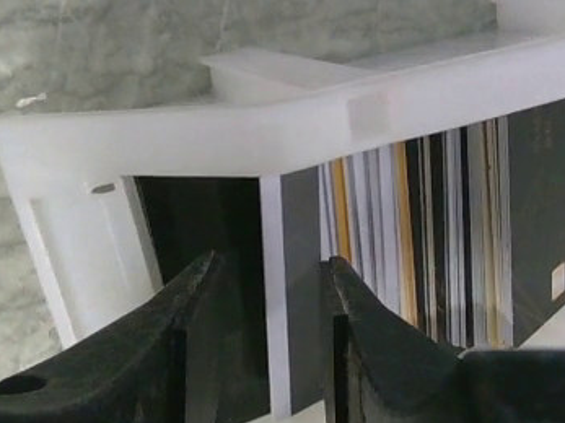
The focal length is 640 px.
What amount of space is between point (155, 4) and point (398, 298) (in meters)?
0.103

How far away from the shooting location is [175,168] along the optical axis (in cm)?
10.5

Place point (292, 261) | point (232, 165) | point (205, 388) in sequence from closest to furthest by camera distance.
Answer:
point (232, 165)
point (205, 388)
point (292, 261)

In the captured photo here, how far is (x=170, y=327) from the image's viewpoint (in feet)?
0.326

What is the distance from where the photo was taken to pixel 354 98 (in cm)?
9.7

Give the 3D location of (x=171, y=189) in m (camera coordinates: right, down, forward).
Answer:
(-0.026, -0.005, 0.152)

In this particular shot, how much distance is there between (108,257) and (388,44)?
10.3 centimetres

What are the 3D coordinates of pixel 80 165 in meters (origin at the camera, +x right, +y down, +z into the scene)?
(-0.036, -0.008, 0.116)

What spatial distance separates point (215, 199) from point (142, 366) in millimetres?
74

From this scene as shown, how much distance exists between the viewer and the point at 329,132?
97 mm

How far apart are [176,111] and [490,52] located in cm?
5.3

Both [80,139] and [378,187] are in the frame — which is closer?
[80,139]

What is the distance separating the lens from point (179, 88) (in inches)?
6.47

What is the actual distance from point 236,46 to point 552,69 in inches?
3.32

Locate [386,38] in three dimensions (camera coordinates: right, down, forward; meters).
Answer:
(0.030, -0.050, 0.181)

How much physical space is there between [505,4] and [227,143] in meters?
0.126

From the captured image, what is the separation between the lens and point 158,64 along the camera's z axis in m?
0.161

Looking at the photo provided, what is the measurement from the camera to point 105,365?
0.085 meters

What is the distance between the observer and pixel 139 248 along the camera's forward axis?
0.416ft

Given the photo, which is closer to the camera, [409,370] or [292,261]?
[409,370]

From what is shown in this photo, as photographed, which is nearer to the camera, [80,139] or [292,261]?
[80,139]

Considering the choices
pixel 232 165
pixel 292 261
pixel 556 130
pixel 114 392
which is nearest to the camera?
pixel 114 392

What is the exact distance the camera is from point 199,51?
0.163 m
